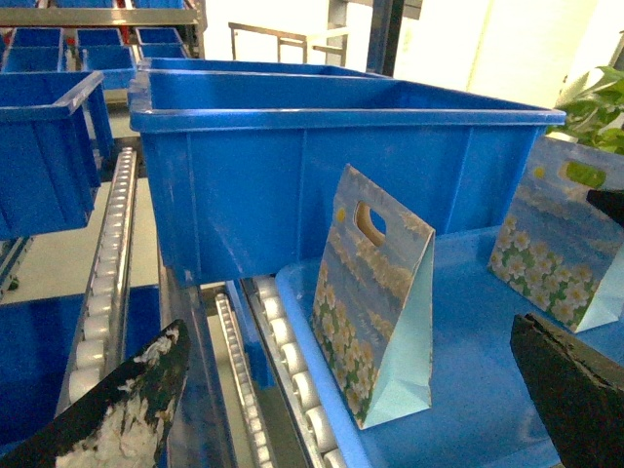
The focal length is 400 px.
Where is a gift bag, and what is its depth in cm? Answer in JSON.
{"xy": [371, 316], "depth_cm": 25.8}
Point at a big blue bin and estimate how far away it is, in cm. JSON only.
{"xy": [248, 150], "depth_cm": 34.2}
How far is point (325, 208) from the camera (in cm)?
40.5
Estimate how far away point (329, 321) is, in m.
0.326
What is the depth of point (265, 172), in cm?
35.9
